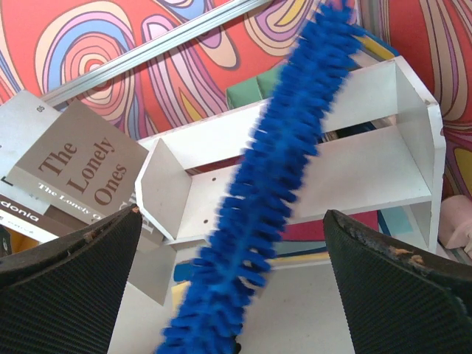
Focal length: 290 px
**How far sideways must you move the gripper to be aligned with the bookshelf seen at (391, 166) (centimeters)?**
Probably 21.7cm right.

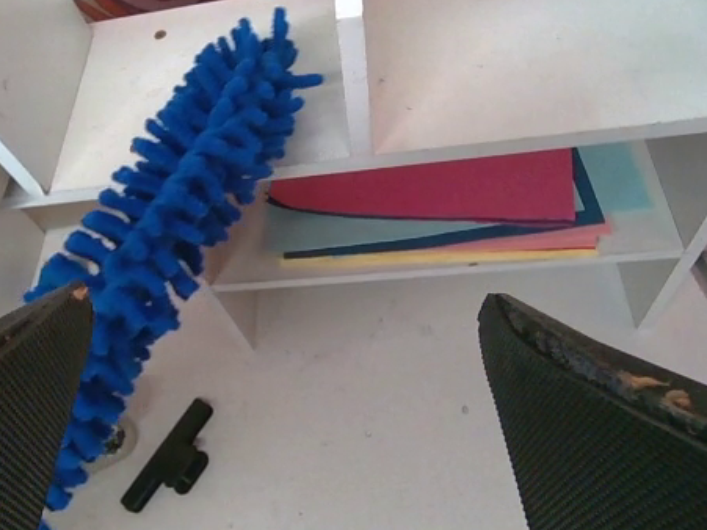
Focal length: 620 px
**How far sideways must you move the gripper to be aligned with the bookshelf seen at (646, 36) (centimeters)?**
Probably 18.4cm right.

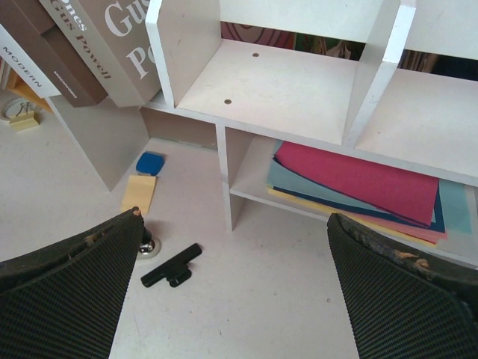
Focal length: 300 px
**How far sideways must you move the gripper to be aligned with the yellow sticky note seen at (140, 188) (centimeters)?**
Probably 18.3cm left.

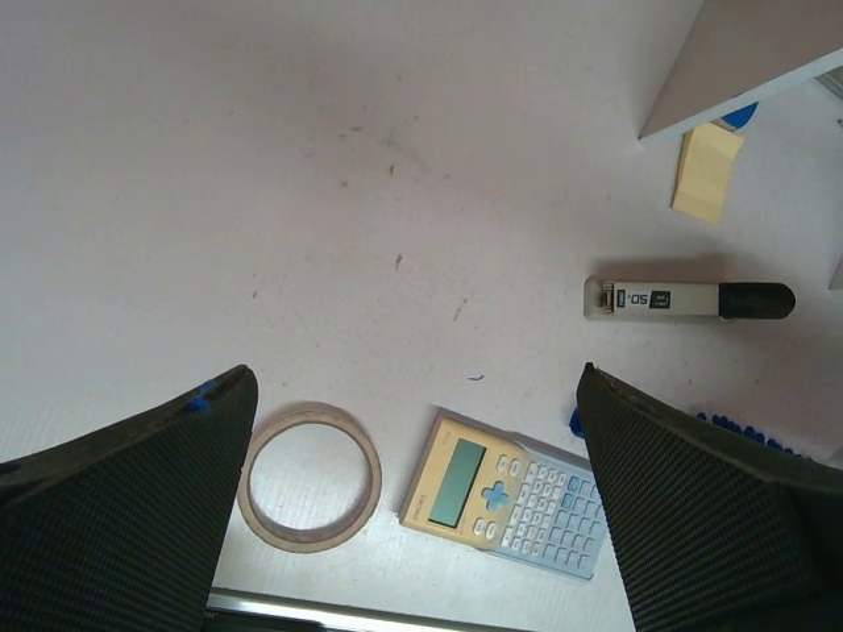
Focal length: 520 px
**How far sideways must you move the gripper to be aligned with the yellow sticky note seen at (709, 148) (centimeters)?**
Probably 24.0cm right.

